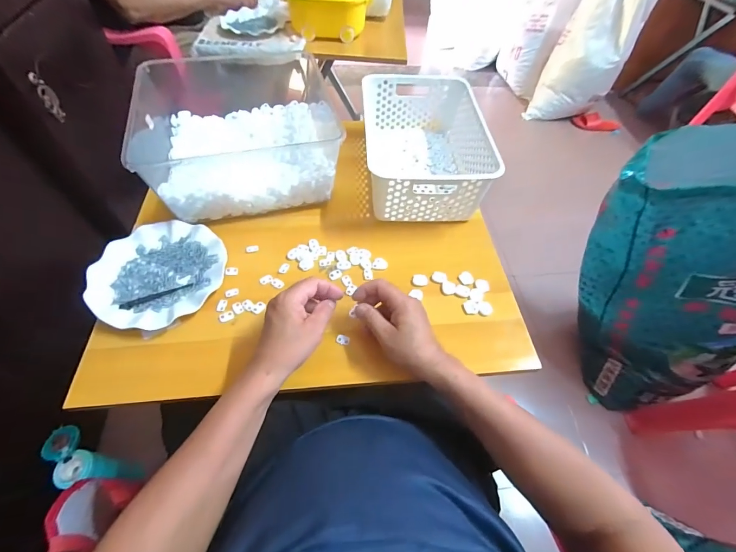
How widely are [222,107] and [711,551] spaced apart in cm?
154.0

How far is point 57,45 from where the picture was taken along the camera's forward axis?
0.687 meters

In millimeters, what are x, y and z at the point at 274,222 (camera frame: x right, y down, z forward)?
(-160, -91, 589)

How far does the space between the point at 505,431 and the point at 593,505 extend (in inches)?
3.47

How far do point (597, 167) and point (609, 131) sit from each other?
166mm

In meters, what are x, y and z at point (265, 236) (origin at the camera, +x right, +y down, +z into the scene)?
(-0.170, -0.066, 0.568)

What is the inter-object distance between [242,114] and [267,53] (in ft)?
1.171

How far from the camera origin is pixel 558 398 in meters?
0.951

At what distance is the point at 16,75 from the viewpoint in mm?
604

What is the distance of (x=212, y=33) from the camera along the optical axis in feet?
3.239

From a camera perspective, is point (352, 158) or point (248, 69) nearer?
point (352, 158)

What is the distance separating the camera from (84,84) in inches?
29.52

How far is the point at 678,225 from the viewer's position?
64.8cm

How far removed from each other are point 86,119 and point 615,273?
1.235m

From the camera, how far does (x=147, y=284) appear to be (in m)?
0.499

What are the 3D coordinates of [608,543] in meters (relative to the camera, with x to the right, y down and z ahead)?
(0.206, 0.230, 0.295)

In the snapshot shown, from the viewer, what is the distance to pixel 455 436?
1.479 feet

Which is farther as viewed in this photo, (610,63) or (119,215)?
(610,63)

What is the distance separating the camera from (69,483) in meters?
0.600

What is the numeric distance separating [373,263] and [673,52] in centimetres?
200.0

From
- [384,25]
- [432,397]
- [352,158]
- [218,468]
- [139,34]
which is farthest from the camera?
[384,25]

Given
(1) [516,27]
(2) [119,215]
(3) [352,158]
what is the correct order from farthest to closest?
(1) [516,27] → (2) [119,215] → (3) [352,158]

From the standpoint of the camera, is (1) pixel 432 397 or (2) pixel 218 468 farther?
(1) pixel 432 397
